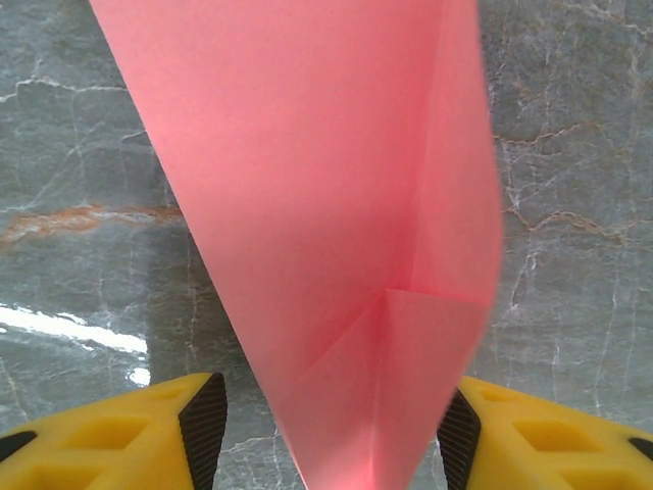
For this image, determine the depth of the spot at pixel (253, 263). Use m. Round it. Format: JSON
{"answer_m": 0.10}
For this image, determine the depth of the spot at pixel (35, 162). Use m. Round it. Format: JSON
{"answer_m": 0.09}
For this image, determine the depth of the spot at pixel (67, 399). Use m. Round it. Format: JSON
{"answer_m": 0.10}
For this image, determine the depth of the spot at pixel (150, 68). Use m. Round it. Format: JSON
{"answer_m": 0.09}
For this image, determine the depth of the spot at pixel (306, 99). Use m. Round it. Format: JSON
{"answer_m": 0.10}
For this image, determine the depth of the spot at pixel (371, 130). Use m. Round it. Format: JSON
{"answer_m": 0.10}
